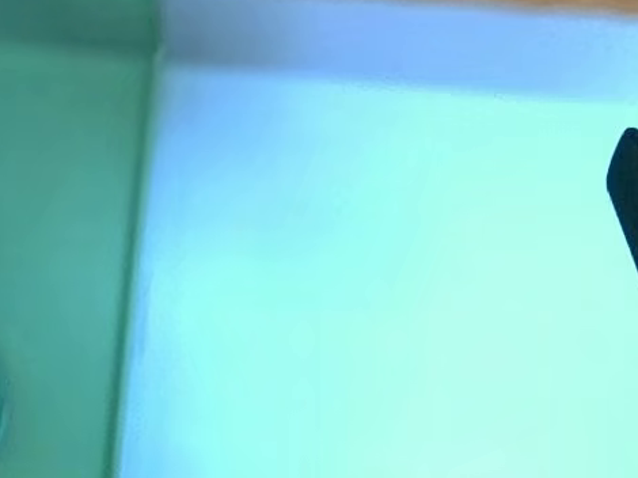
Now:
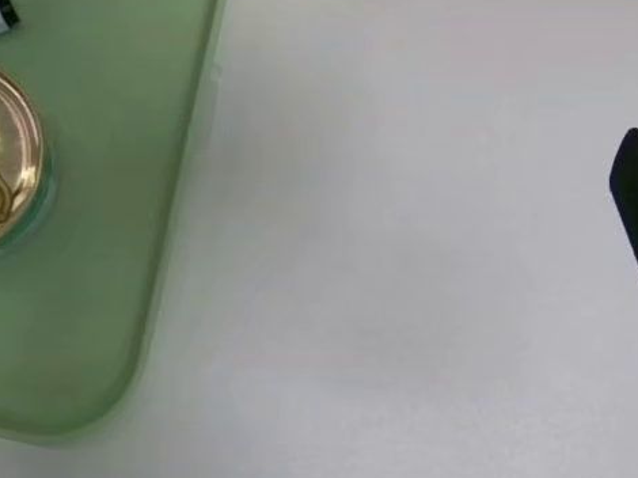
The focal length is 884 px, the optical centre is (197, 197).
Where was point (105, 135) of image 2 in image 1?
[47, 355]
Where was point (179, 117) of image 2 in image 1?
[115, 331]
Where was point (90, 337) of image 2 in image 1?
out of view
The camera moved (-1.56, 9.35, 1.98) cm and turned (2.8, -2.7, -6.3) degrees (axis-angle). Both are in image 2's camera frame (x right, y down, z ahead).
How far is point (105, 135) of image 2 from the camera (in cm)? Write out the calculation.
Match in image 1: (47, 355)
Lens distortion: small
Corrected for the turn = (47, 355) rotated by (-2.8, 2.7, 6.3) degrees = (69, 383)
Disparity in y = 383 - 135 = 248 px
Pixels from centre = 383 - 197 = 186 px
Depth = (focal length * move down - pixels from centre * move ahead) / disparity = (884 * 9.35 - 186 * 1.98) / 248 = (8265.4 - 368.28) / 248 = 7897.12 / 248 = 31.8 cm
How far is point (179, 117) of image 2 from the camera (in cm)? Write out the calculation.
Match in image 1: (115, 331)
Lens distortion: small
Corrected for the turn = (115, 331) rotated by (-2.8, 2.7, 6.3) degrees = (140, 367)
Disparity in y = 367 - 117 = 250 px
Pixels from centre = 367 - 197 = 170 px
Depth = (focal length * move down - pixels from centre * move ahead) / disparity = (884 * 9.35 - 170 * 1.98) / 250 = (8265.4 - 336.6) / 250 = 7928.8 / 250 = 31.7 cm
